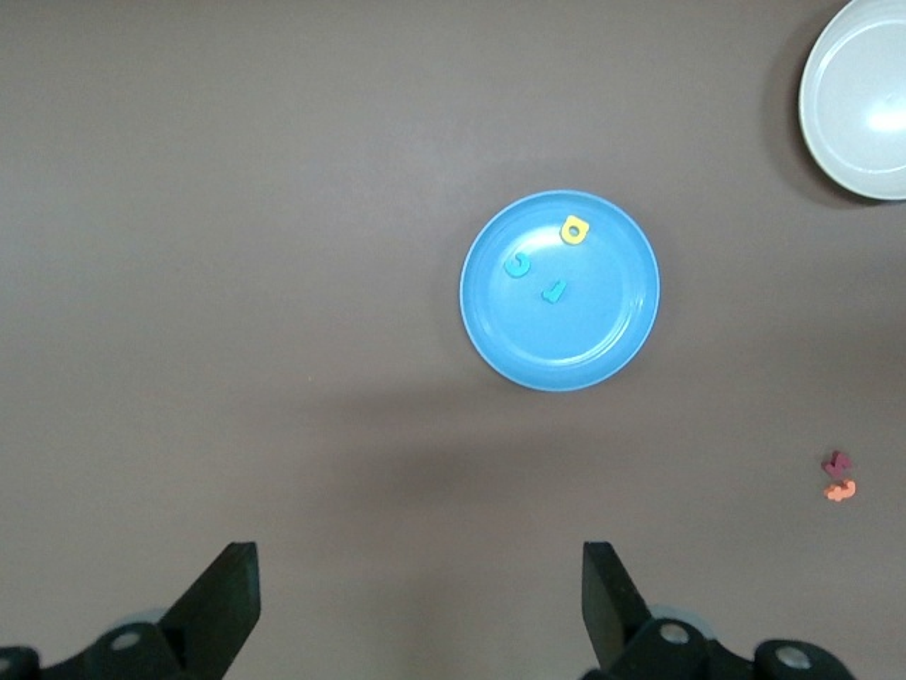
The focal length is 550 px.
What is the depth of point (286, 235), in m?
0.555
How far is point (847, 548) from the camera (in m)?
0.606
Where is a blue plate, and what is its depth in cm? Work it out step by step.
Position in the image: (561, 284)
Edge pixels: (559, 190), (559, 390)
Size in pixels = 390 - 190 = 200 px
Real size: about 19.8 cm
Distance from the camera = focal length * real size / size in pixels = 550 * 19.8 / 200 = 54.5 cm
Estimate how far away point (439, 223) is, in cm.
55.4
